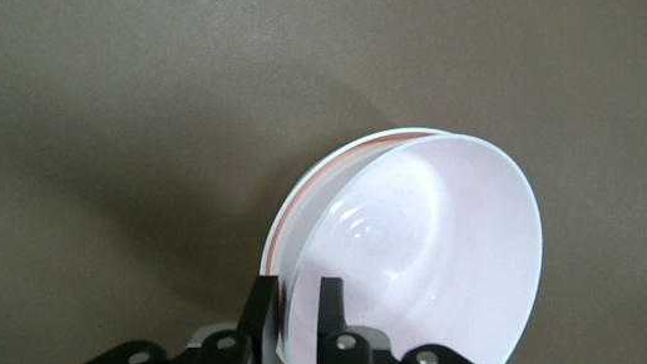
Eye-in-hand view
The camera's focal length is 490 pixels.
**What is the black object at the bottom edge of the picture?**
It is a gripper with two black fingers and visible metal screws.

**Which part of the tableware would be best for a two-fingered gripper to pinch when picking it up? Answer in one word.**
Rim

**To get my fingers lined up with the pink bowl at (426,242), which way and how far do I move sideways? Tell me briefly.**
Probably 5.5 cm right.

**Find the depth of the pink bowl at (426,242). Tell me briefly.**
22.2 cm, roughly.

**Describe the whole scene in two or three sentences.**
A pale, glossy bowl sits tilted inside or against another white dish with an orange-brown stripe near its rim. They rest on a plain brownish-grey surface, with a soft shadow to the left. The black fingers of a gripper reach in from the bottom edge, with one finger in front of the bowl's interior.

